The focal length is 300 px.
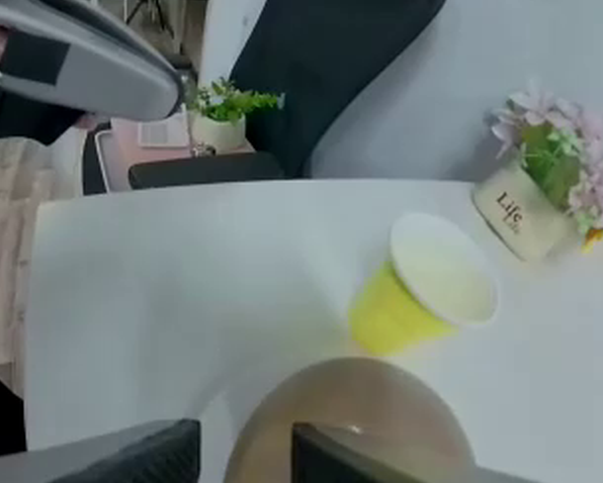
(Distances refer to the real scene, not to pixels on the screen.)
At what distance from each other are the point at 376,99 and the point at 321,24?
200 mm

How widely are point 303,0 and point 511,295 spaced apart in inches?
28.03

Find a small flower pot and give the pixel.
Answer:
[542, 189]

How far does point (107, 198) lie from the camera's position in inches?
7.93

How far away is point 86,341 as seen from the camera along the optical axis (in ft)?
0.43

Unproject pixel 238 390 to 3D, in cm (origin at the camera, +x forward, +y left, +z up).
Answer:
(14.2, 3.2, -7.8)

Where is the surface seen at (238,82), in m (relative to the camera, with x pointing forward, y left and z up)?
(0.778, 0.163, 0.447)

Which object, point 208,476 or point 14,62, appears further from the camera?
point 208,476

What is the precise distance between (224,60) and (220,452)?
3.681ft

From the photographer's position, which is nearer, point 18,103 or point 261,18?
point 18,103

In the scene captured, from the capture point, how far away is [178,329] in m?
0.16

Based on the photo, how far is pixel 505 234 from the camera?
13.97 inches

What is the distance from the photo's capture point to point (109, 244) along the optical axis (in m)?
0.18

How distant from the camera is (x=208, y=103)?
0.62m

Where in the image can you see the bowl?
(372,396)

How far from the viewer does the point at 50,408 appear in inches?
4.04

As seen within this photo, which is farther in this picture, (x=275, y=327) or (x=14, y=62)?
(x=275, y=327)

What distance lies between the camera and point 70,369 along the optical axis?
0.12 m

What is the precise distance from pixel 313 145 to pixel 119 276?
52.0 centimetres

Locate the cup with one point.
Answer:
(426,289)
